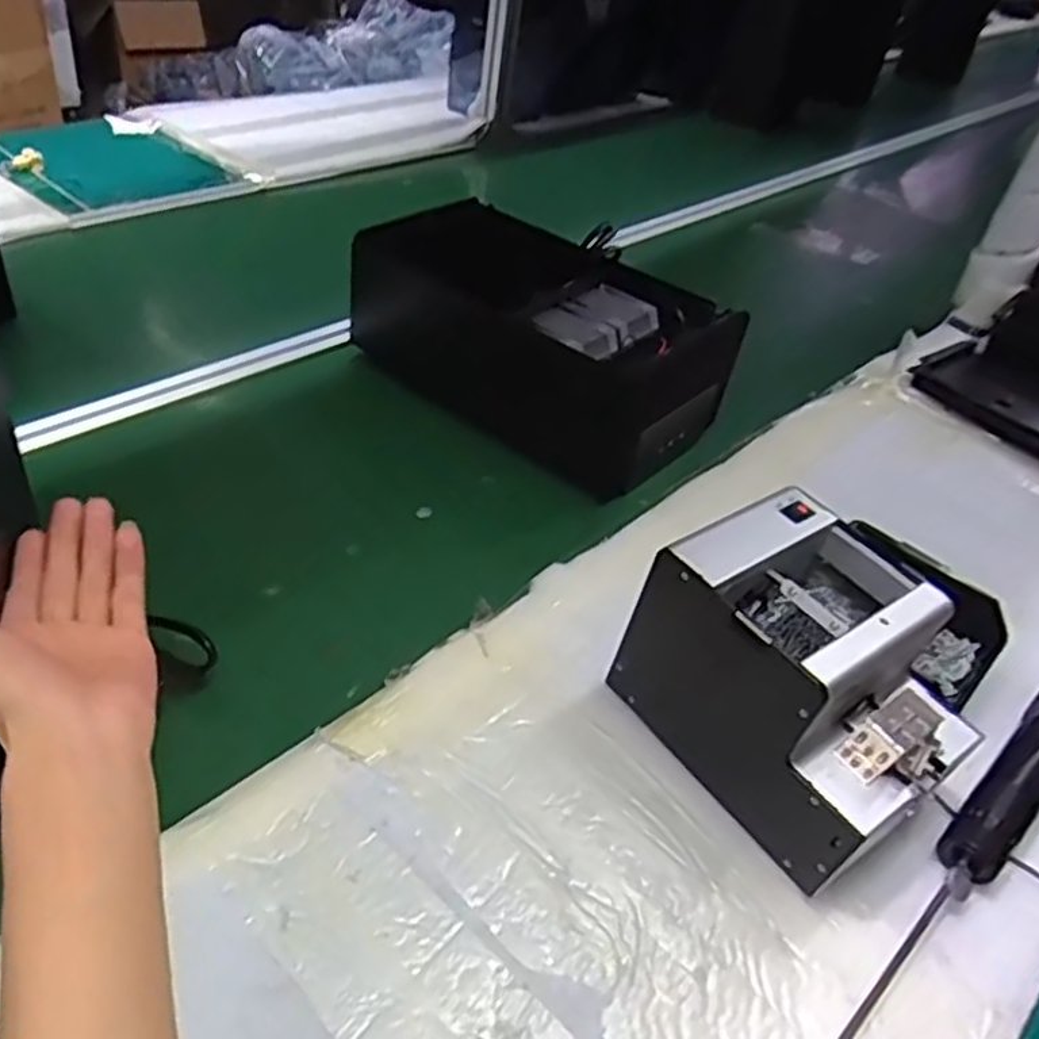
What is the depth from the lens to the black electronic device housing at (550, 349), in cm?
87.1
